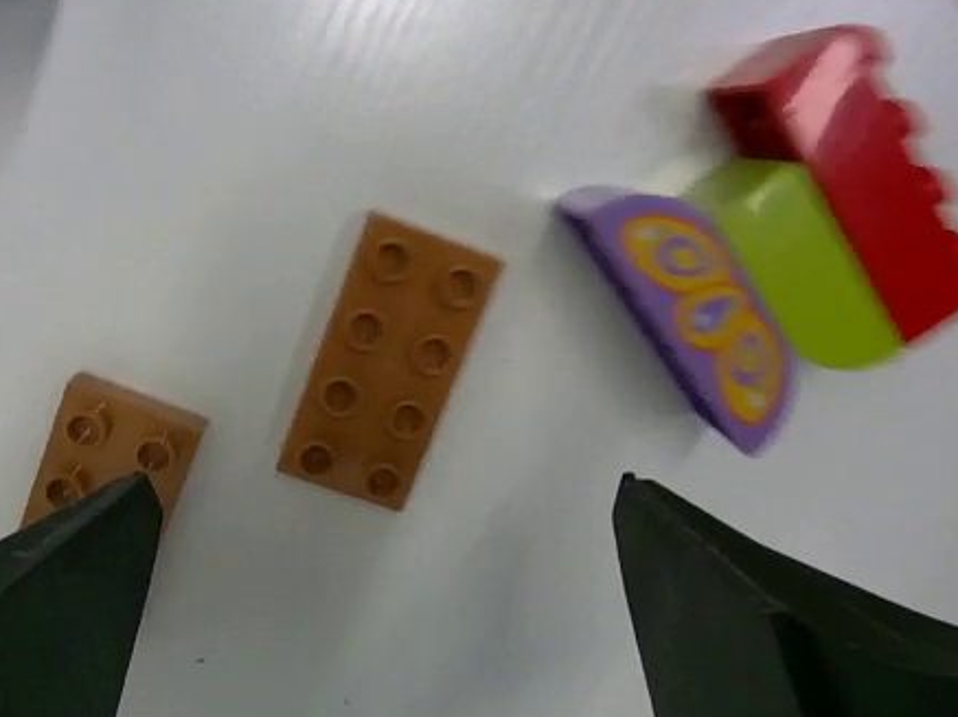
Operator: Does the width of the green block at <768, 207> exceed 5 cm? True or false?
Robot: False
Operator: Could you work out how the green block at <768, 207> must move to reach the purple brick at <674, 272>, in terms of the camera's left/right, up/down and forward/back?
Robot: Left 1.8 cm, down 1.2 cm and forward 0.2 cm
